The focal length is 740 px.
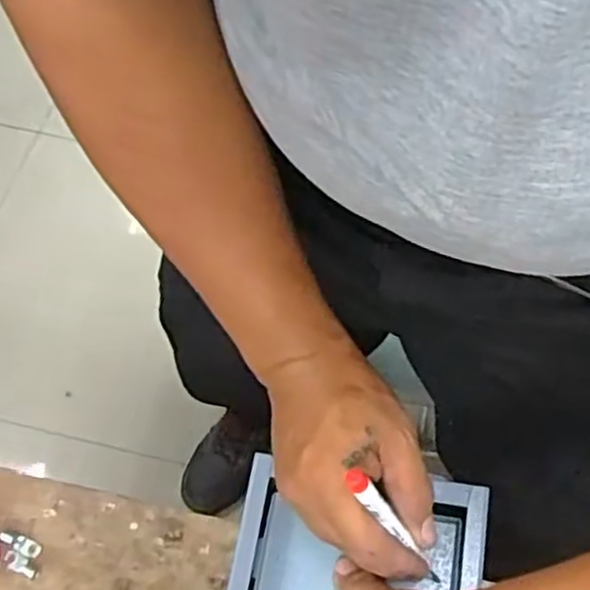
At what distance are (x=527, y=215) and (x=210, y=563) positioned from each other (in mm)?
384

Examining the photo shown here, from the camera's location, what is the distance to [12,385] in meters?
1.34

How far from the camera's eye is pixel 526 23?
199mm

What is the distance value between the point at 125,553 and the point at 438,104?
42.9 centimetres

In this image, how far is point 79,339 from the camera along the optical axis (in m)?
1.38

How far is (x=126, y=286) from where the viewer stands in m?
1.42

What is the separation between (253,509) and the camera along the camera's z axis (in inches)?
17.81

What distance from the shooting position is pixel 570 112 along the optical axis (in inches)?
8.71

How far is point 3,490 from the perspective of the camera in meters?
0.58

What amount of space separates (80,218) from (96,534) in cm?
100.4

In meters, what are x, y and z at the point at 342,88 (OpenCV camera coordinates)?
(0.019, -0.075, 0.284)

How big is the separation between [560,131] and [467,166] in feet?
0.11

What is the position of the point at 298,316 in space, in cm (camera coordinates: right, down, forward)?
(0.4, 1.3, 40.7)

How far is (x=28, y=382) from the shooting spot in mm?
1348

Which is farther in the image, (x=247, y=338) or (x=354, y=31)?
(x=247, y=338)

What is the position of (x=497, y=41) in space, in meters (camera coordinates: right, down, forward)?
(0.058, -0.071, 0.212)

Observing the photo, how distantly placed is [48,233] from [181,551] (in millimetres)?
1054

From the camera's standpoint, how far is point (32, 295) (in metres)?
1.43

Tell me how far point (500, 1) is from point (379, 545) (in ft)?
0.88
